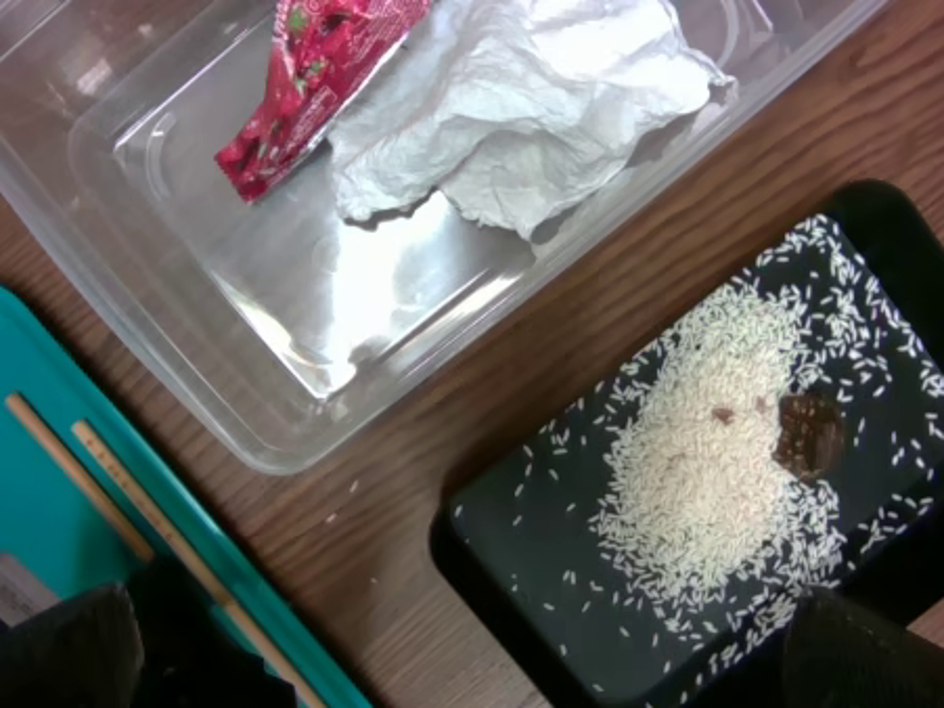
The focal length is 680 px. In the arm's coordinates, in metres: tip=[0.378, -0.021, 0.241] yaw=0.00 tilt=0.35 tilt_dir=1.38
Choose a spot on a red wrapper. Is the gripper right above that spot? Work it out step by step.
Red wrapper: pixel (335, 34)
Going straight down, the gripper lands at: (426, 401)
Gap right in the image ≈ -0.039 m
Gap up in the image ≈ 0.161 m
Image right, in the arm's axes = (cos(yaw), sin(yaw)) = (cos(0.00), sin(0.00)) = (1.000, 0.000)
Image up, in the arm's axes = (-sin(yaw), cos(yaw)) = (0.000, 1.000)
Move = gap right × image right + gap up × image up = -0.039 × (1.000, 0.000) + 0.161 × (0.000, 1.000) = (-0.039, 0.161) m
New position = tip + move = (0.378, -0.021) + (-0.039, 0.161) = (0.339, 0.140) m
Distance to move = √((-0.039)² + 0.161²) = 0.166 m
Lined up (within 0.02 m)? 0.166 ≥ 0.02, so no
